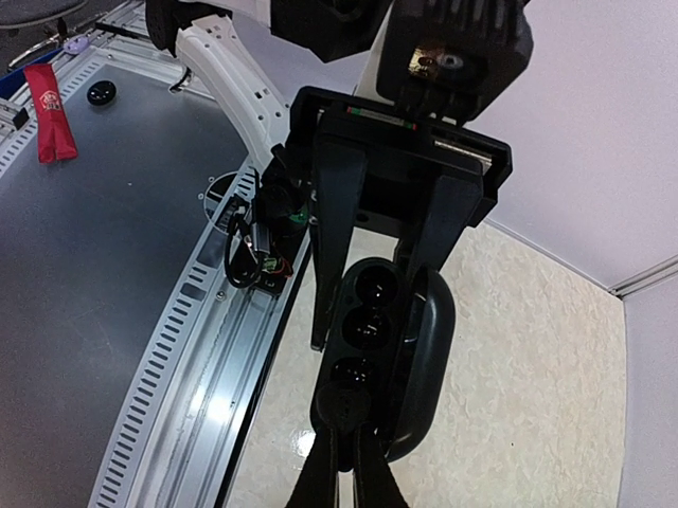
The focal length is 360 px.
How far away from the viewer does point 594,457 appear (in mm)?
463

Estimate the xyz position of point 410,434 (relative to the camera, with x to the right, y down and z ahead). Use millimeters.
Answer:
(20, 52, 94)

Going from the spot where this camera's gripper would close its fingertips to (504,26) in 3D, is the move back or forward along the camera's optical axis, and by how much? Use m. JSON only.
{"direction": "back", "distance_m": 0.029}

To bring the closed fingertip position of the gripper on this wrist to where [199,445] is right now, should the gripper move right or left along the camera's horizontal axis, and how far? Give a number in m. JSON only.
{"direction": "left", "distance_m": 0.150}

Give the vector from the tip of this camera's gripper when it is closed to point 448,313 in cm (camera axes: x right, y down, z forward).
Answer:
(3.2, -3.4, 1.3)

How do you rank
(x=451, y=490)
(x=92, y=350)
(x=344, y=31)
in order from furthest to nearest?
(x=451, y=490) → (x=92, y=350) → (x=344, y=31)

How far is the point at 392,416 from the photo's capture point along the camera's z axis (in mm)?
101

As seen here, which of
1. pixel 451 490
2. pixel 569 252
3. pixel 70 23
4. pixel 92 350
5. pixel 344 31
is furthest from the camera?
pixel 70 23

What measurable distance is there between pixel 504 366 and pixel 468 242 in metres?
0.20

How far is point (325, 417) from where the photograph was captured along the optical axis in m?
0.09

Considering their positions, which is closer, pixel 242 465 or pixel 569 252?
pixel 242 465

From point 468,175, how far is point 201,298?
342 mm

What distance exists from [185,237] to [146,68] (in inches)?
13.51

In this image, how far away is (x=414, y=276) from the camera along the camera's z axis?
0.13m

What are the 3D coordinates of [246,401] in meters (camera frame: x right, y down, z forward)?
(-0.102, 0.162, 0.361)

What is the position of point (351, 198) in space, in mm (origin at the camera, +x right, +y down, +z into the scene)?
(4, -20, 131)

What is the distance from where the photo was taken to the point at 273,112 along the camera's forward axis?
1.103ft

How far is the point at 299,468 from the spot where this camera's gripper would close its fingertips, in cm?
31.7

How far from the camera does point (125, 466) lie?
11.29 inches

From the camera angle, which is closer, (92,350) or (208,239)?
(92,350)

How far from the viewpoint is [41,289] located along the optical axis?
32.6 centimetres

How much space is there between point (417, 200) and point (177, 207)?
36.3cm

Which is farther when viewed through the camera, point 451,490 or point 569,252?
point 569,252

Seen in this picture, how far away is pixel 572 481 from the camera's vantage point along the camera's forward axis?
43.2cm

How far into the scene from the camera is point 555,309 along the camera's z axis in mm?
564

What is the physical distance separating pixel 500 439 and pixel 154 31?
27.14 inches

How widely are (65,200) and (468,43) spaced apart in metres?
0.50
